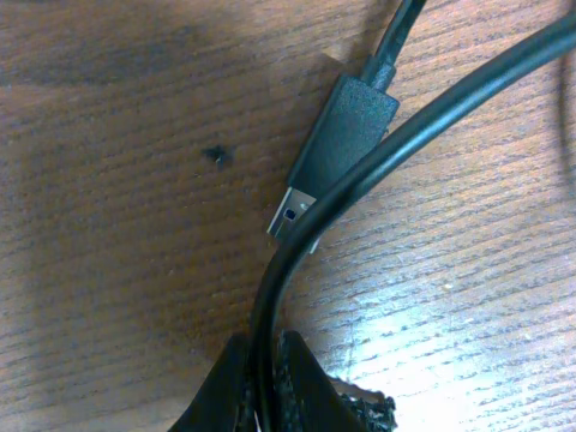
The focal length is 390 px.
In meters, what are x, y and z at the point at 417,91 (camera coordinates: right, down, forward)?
(0.031, -0.030, 0.096)

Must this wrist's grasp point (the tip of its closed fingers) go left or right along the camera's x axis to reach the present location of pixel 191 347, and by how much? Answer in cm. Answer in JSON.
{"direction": "left", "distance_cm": 1.7}

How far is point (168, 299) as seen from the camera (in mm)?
93

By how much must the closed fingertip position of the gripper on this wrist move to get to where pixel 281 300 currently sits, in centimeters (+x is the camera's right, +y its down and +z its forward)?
(0.5, -1.3, 0.1)

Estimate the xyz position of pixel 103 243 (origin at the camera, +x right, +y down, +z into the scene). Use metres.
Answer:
(-0.044, 0.006, 0.090)

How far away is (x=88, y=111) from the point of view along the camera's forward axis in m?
0.09

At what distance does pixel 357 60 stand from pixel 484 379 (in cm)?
8.8

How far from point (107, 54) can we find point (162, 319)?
64 mm

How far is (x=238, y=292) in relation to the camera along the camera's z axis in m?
0.10

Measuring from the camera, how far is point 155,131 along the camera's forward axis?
8.9 cm

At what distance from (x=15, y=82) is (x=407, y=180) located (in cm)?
9.5

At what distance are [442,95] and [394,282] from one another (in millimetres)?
46

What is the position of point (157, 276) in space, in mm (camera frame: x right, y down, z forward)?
(-32, 15, 93)

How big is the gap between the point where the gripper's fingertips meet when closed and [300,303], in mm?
16

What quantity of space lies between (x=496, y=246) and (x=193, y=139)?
8.0 centimetres

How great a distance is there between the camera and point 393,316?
100 millimetres

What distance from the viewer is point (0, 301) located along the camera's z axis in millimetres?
89

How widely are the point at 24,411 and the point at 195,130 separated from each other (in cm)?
8.1

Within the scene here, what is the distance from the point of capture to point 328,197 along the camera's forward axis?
80mm

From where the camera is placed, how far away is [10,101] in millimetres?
85

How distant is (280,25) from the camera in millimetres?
91
